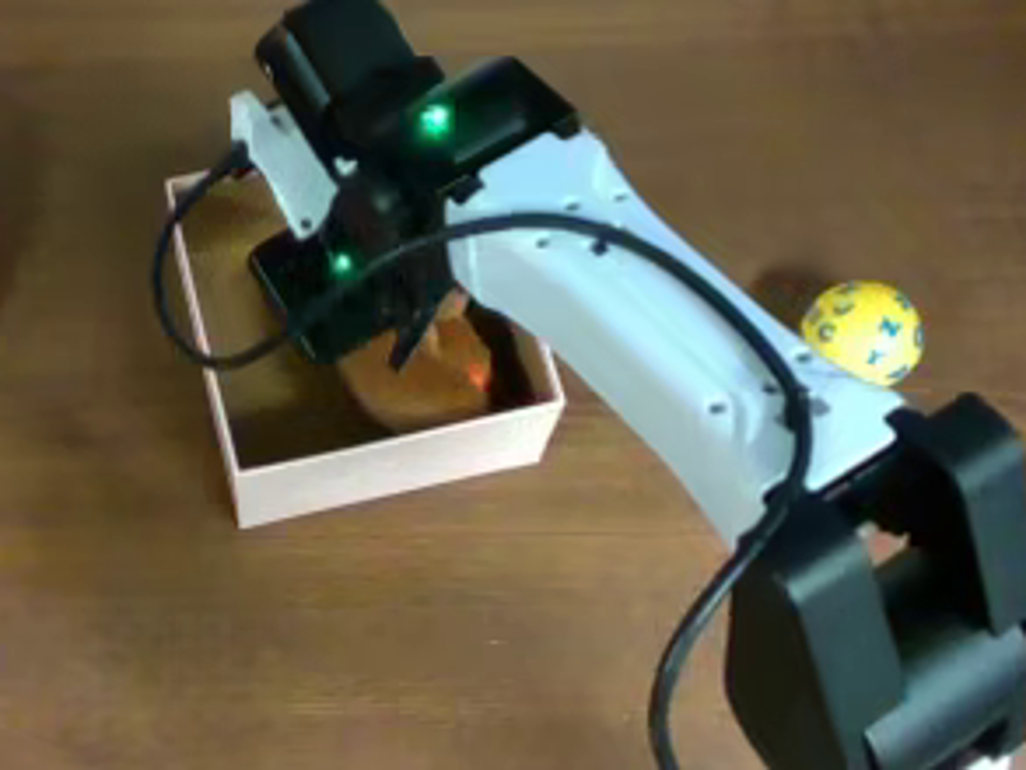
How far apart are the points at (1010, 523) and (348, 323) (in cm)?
35.0
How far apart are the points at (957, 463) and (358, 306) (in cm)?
33.4
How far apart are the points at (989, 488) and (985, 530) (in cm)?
1.4
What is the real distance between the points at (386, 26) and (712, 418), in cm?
25.0
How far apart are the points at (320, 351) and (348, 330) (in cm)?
1.8
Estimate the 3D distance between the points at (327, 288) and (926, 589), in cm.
33.0
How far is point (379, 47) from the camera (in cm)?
67.9
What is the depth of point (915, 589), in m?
0.52
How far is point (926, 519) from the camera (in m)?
0.54
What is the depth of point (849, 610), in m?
0.48
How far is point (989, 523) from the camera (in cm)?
49.0
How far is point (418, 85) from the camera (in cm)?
67.8
